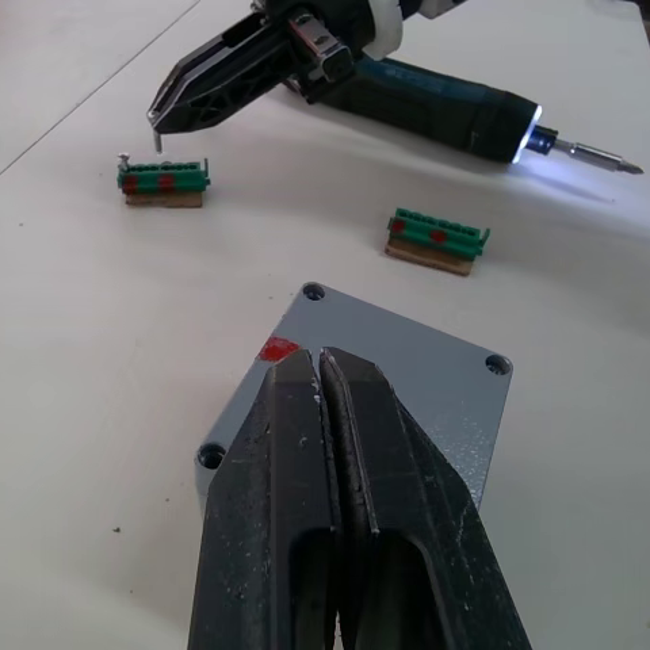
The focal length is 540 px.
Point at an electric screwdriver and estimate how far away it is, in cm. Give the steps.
Location: (440, 110)
Opposite edges: (474, 154), (496, 88)
Apparent span = sqrt((496 - 474)**2 + (154 - 88)**2) = 70 px
True span ~ 4.0 cm
Depth = focal length * true span / apparent span = 540 * 4.0 / 70 = 30.9 cm
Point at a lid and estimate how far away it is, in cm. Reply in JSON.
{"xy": [400, 373], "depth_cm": 16.2}
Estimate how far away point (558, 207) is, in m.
0.314
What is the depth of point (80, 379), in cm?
22.2
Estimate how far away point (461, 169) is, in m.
0.331
